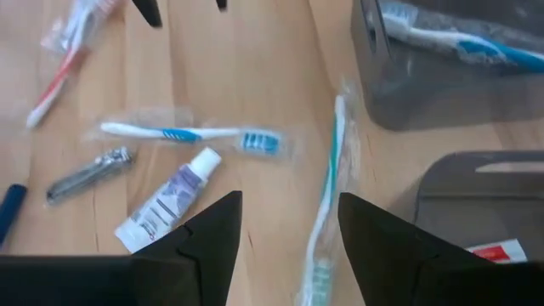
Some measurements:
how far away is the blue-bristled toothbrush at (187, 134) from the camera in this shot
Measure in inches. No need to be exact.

9 inches.

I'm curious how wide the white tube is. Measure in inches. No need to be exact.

1 inch.

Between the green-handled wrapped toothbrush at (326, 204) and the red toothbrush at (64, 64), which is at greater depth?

The red toothbrush.

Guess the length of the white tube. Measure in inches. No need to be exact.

4 inches.

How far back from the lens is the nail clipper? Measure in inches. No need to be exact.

9 inches.

